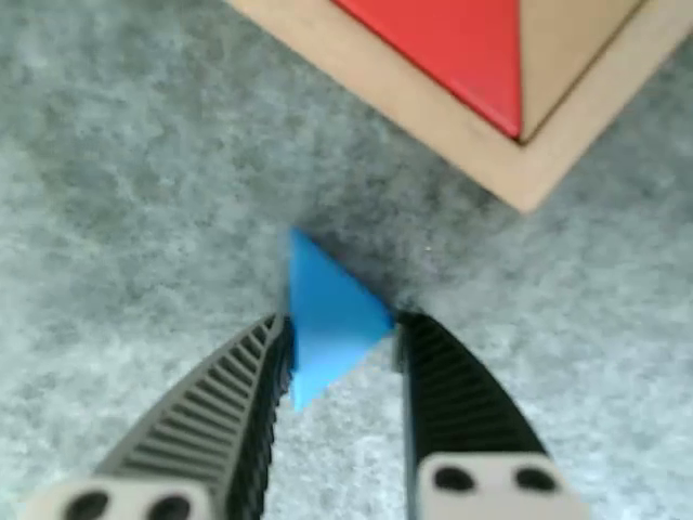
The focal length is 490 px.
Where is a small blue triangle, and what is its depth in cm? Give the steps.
Pixel: (340, 320)
Endpoints: (293, 319), (391, 317)
Span in the image = sqrt((391 - 293)^2 + (319 - 317)^2) = 98 px
True span ≈ 2.4 cm
Depth = focal length * true span / span in the image = 490 * 2.4 / 98 = 12.0 cm
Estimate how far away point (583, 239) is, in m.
0.113
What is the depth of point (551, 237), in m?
0.112
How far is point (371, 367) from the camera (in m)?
0.127
